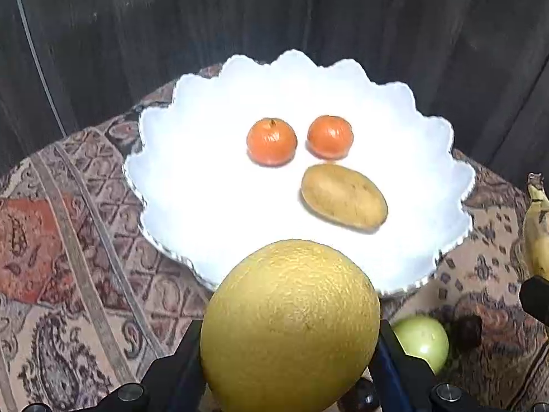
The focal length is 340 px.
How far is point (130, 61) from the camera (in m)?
0.38
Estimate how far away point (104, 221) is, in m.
0.28
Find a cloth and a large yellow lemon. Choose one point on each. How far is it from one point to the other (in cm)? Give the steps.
Cloth: at (55, 304), depth ≈ 23.0 cm
Large yellow lemon: at (291, 324), depth ≈ 8.7 cm
Gap across the image ≈ 19.3 cm
Depth gap = 23.0 − 8.7 = 14.3 cm
Total distance = √(gap across the image² + depth gap²) = √(19.3² + 14.3²) = 24.0 cm
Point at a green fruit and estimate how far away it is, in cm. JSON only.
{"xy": [421, 334], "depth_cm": 20.6}
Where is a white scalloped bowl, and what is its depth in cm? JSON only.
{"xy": [213, 206], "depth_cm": 28.9}
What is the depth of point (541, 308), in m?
0.13
